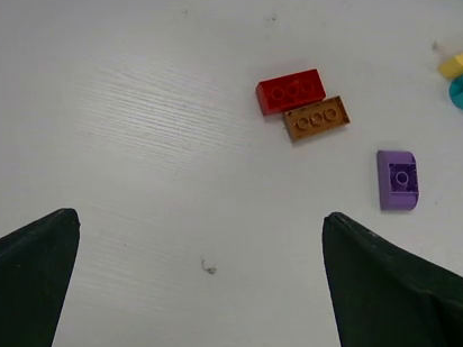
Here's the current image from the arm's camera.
- If the red plastic brick at (281, 94) were spun around to face directly away from the purple brick at (396, 165), which side of the picture would it be facing, right or left? Format: JSON
- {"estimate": "left"}
- A person facing the same way as the camera: which side of the red plastic brick at (281, 94) is the purple brick at (396, 165) on for them, right or left? Format: JSON
- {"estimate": "right"}
